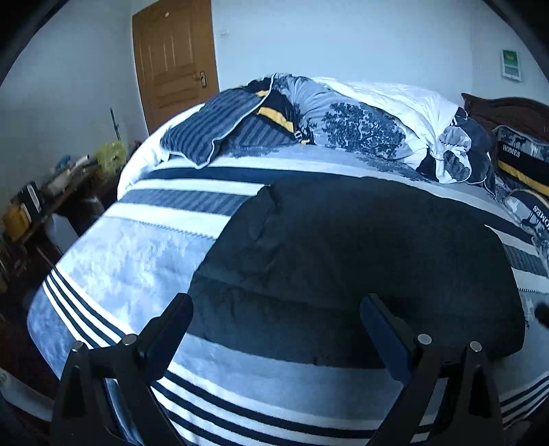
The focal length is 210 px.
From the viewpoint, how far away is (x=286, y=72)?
4.484ft

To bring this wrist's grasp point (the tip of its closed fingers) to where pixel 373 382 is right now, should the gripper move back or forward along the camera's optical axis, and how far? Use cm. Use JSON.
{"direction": "forward", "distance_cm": 3.6}

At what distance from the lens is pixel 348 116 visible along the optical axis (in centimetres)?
65.8

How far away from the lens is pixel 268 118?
73.9 cm

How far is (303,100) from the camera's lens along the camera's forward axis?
725 millimetres

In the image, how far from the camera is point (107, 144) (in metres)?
1.071

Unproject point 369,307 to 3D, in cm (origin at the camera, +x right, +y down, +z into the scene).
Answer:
(5.2, 4.0, 10.2)

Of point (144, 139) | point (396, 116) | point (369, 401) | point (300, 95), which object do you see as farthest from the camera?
point (144, 139)

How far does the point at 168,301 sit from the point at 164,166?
0.690m

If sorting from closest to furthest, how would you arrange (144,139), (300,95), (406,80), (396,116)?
1. (396,116)
2. (300,95)
3. (406,80)
4. (144,139)

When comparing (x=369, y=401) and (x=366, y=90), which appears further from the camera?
(x=366, y=90)

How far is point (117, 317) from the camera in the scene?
26.8cm

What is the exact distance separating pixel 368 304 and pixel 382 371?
0.149 meters

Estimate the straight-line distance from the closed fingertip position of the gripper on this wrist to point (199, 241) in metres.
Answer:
0.308

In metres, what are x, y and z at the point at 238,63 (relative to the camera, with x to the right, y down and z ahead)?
(-0.311, -1.482, 1.359)

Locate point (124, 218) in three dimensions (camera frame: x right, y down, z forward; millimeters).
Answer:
(-435, -47, 493)

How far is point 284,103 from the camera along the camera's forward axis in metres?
0.744

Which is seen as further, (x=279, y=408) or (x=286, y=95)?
(x=286, y=95)

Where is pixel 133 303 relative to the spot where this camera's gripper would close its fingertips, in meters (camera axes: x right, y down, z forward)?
(-0.245, 0.085, 0.161)

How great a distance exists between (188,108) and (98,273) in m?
2.004

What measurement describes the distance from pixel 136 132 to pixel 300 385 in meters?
2.665

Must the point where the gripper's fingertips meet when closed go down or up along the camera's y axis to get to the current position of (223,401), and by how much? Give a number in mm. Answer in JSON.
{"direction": "down", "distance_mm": 167}

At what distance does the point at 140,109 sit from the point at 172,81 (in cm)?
58.9

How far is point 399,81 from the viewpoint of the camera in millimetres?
1162

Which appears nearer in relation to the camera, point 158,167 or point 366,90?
point 366,90

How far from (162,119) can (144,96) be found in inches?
15.49

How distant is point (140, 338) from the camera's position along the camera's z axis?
0.209 ft
